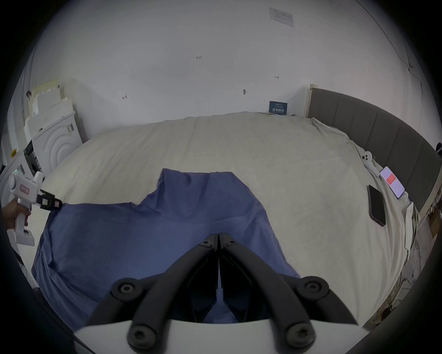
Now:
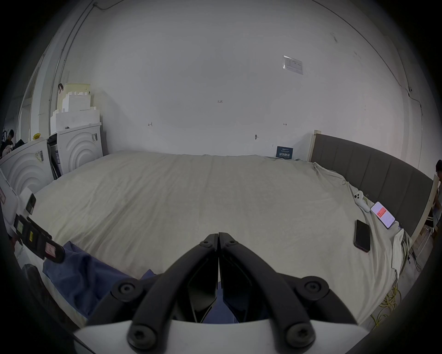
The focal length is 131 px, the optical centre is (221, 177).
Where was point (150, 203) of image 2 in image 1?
[120, 184]
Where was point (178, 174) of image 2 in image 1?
[155, 143]
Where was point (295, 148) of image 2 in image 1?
[290, 104]
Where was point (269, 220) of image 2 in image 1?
[270, 187]
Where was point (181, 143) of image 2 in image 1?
[160, 110]
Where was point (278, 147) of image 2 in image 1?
[271, 102]
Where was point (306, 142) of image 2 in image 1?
[301, 97]
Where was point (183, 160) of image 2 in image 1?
[163, 127]
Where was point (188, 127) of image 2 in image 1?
[165, 91]
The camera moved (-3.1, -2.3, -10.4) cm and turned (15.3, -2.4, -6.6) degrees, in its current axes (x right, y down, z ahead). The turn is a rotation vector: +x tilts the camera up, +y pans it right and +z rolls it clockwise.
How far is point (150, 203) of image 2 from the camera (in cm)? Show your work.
In image 1: (120, 184)
Lens distortion: too large to triangulate
Depth ≈ 39.4 cm
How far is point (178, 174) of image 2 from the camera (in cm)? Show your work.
In image 1: (155, 143)
Lens distortion: too large to triangulate
Depth ≈ 62.7 cm
